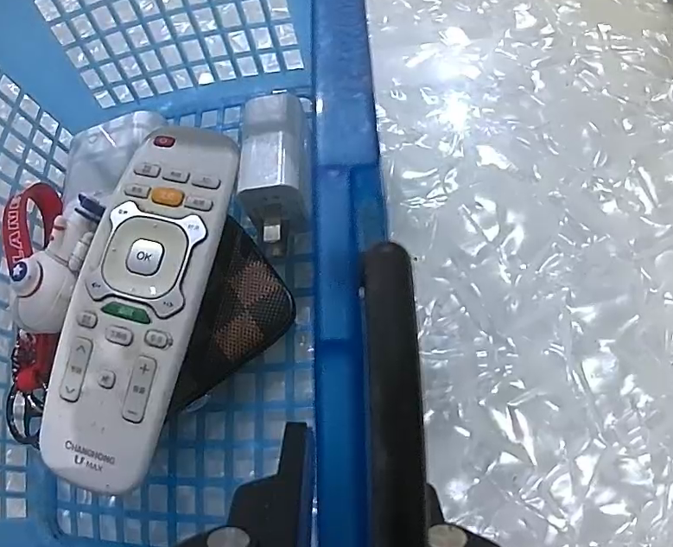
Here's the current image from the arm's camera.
1. Okay, how far behind the spot at pixel (296, 537) does the spot at pixel (485, 244) sit?
Approximately 5.2 inches.
2. Would you say the spot at pixel (217, 37) is behind the spot at pixel (206, 411), depth-wise, from the camera's view? Yes or no?
Yes
3. Of the spot at pixel (53, 216) and the spot at pixel (498, 53), which has the smaller depth?
The spot at pixel (53, 216) is closer.
4. I need to know if the spot at pixel (409, 195) is closer than 4 inches to the camera. Yes or no?
No
5. What's the spatial distance between the spot at pixel (409, 195) and the spot at pixel (498, 53)?
Close to 3.9 inches.
